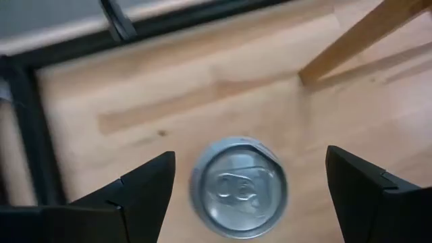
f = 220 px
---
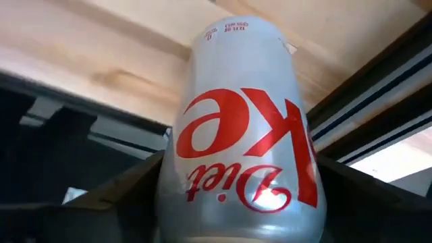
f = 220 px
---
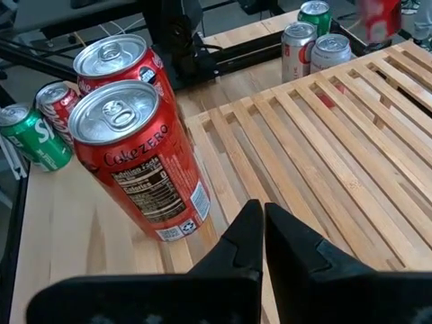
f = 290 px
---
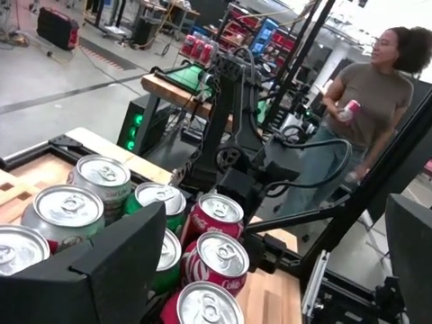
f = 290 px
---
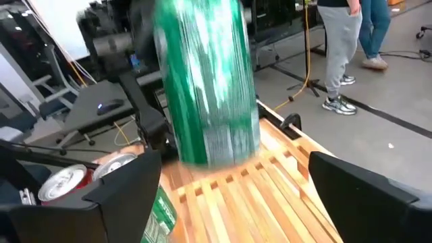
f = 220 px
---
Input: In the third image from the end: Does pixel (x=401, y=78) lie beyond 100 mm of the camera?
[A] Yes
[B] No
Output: A
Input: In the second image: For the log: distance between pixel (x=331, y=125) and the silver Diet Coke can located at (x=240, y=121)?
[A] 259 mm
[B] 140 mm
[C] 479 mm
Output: B
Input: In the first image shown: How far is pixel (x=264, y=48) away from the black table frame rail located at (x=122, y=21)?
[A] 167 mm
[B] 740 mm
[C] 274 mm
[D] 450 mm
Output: A
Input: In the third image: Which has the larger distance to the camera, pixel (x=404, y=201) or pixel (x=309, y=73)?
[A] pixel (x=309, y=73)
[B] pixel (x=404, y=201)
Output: A
